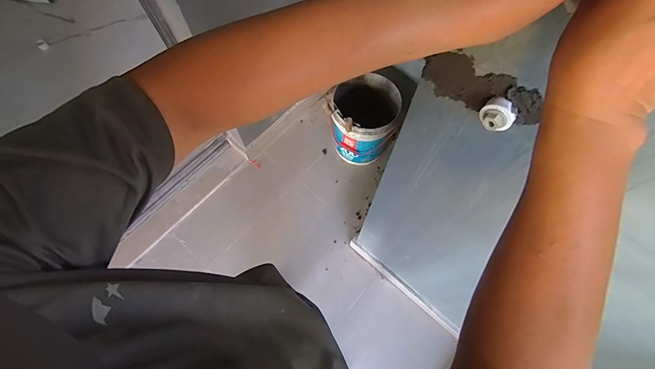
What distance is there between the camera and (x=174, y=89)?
9.52 inches

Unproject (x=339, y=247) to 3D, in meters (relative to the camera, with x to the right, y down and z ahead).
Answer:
(0.059, 0.299, 1.498)

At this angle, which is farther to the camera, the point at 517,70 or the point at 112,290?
the point at 517,70

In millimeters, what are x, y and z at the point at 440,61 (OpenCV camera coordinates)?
(142, -153, 394)

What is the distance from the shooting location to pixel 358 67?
23.8 centimetres

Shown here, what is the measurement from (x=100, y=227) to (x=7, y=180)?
61mm

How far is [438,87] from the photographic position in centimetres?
43.0

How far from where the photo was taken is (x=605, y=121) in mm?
202

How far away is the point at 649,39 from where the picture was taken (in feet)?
0.56

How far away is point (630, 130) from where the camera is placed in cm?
20.0

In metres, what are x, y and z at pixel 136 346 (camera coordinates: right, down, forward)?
(-0.138, 0.117, 0.227)

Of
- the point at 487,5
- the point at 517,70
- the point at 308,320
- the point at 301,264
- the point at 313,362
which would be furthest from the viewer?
the point at 301,264

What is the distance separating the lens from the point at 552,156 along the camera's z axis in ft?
0.71

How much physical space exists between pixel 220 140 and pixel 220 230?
49.1 cm

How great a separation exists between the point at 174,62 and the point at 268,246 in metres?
1.35

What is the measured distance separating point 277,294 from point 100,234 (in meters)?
0.26

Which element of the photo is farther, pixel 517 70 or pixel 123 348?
pixel 517 70

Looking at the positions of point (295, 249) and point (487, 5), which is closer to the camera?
point (487, 5)

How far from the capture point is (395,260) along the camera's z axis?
1196mm

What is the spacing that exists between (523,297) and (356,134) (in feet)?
3.92

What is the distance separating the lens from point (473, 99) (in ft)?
1.32

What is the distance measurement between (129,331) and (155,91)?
7.18 inches

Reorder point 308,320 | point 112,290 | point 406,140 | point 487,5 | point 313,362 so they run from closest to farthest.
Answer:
point 487,5 < point 112,290 < point 313,362 < point 308,320 < point 406,140
